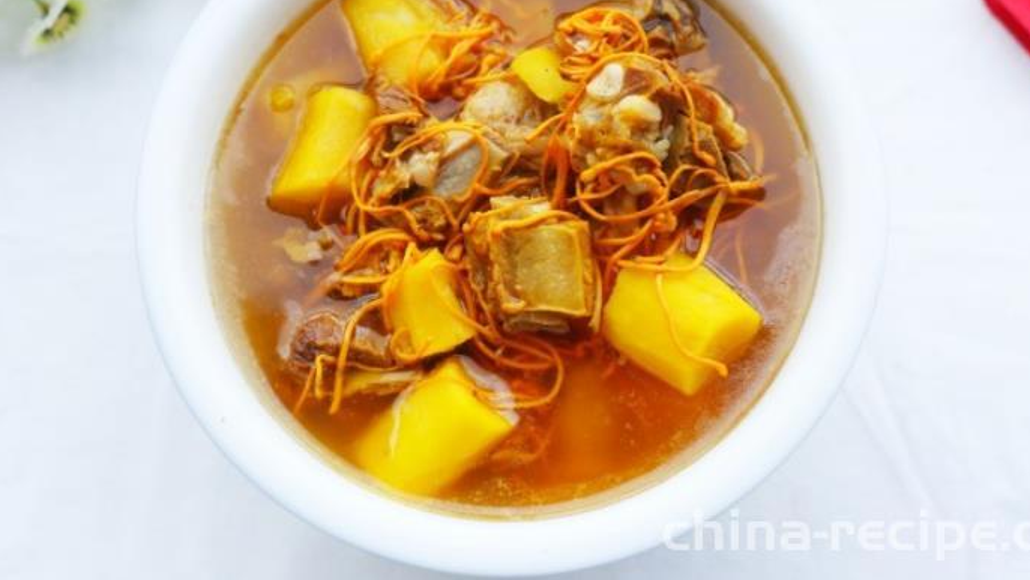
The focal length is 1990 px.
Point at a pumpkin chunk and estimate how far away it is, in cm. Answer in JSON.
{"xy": [434, 430], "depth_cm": 47.5}
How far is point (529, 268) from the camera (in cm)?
47.5
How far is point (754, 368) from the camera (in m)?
0.483
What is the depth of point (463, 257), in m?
0.484
